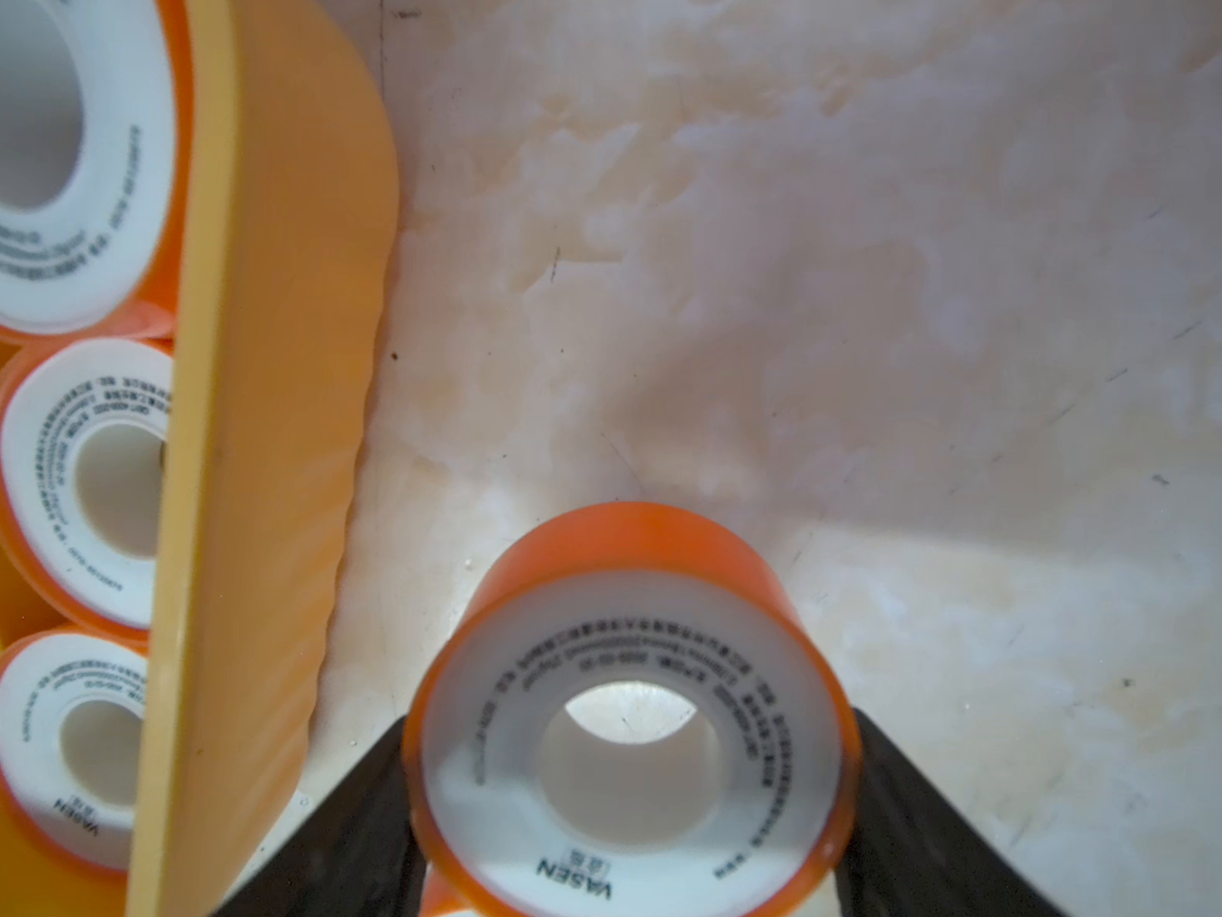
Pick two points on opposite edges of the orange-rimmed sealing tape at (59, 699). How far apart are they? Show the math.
Real size: about 6.3 cm
Edges: (44, 851), (65, 630)
Apparent size = sqrt((65 - 44)^2 + (851 - 630)^2) = 222 px
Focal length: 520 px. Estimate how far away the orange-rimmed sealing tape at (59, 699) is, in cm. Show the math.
Distance = focal length * real size / apparent size = 520 * 6.3 / 222 = 14.8 cm
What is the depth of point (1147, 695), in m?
0.133
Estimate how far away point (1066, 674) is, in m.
0.134
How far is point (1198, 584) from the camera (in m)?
0.127
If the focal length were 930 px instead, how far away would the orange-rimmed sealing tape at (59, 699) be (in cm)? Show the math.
Distance = focal length * real size / apparent size = 930 * 6.3 / 222 = 26.4 cm
